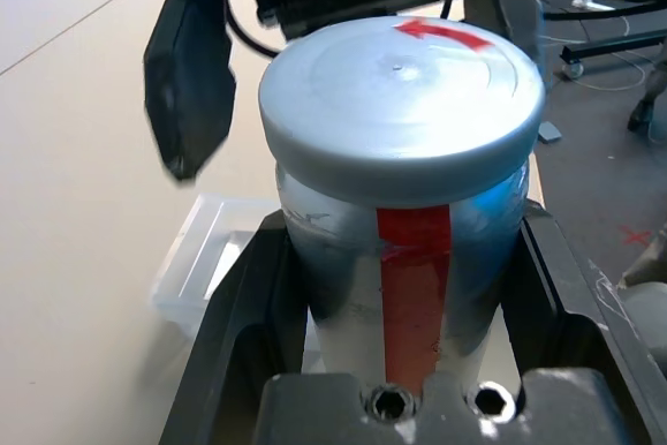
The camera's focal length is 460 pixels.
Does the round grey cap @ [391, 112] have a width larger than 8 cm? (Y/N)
N
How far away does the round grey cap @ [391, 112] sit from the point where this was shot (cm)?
7.8
